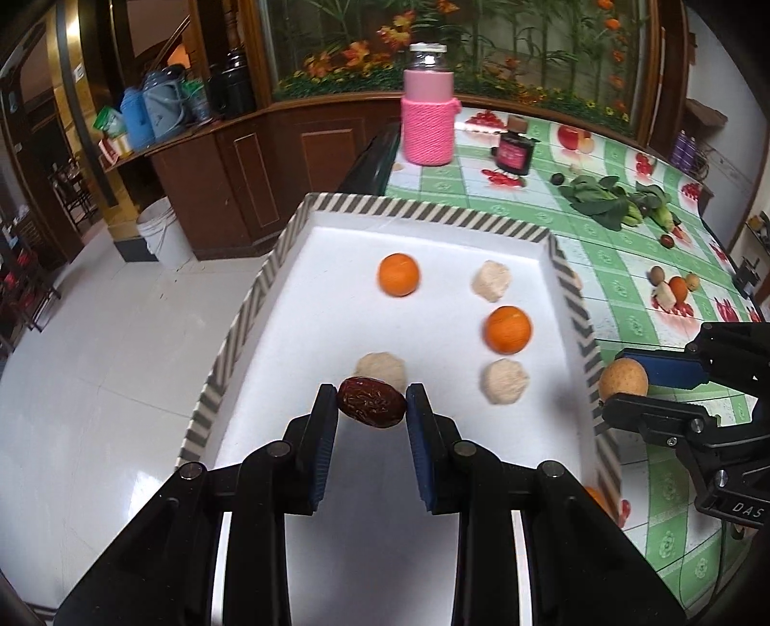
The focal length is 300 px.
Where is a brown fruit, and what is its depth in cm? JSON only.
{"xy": [373, 403], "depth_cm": 11.2}
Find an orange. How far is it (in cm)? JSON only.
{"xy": [509, 327], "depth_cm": 17.1}
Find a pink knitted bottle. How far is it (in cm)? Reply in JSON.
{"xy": [429, 105], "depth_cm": 31.1}
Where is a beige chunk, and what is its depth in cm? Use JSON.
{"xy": [490, 283], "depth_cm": 20.3}
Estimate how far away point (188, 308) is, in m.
1.284
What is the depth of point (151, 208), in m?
1.335
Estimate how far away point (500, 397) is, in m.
0.153
